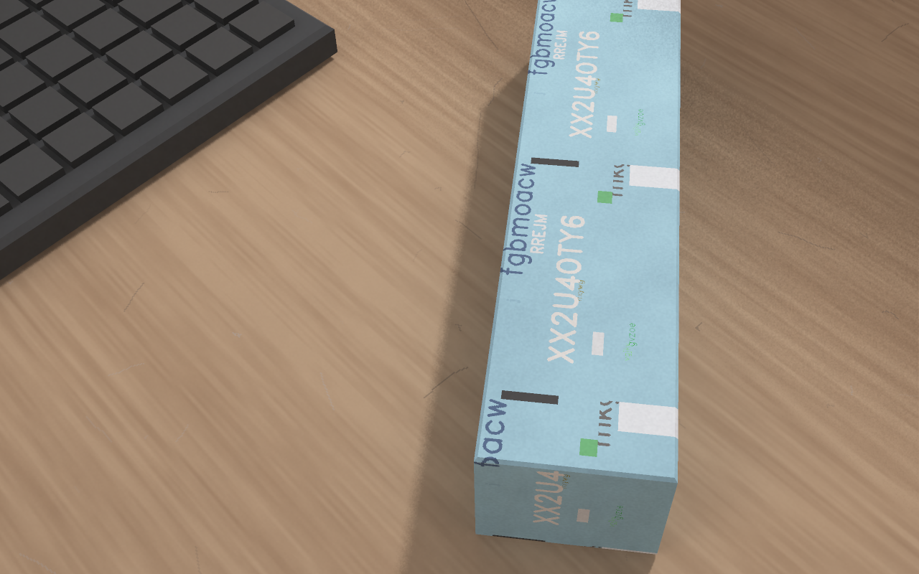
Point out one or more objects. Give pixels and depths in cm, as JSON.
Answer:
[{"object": "box", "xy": [589, 288], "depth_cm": 26.5}]

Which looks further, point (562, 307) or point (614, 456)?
point (562, 307)

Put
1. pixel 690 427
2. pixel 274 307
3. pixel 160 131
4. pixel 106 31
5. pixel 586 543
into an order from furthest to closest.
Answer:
1. pixel 106 31
2. pixel 160 131
3. pixel 274 307
4. pixel 690 427
5. pixel 586 543

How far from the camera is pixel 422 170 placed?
1.133 ft

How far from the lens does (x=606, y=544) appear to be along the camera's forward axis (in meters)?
0.260

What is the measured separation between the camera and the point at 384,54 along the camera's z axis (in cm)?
38.2

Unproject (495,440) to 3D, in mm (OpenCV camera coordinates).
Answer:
(8, 34, 239)

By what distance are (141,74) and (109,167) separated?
0.042 metres

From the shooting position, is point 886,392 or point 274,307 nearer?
point 886,392

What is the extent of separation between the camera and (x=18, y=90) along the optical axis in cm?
34.8

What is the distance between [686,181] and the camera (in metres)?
0.340

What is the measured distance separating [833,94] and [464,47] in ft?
0.423

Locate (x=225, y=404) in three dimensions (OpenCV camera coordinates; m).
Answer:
(-0.064, 0.032, 0.292)

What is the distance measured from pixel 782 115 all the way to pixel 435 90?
118 millimetres

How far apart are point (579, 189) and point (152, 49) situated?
0.537 ft

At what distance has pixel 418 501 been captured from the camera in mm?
272

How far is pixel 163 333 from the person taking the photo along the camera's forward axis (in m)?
0.307

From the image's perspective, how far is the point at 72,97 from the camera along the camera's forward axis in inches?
13.77
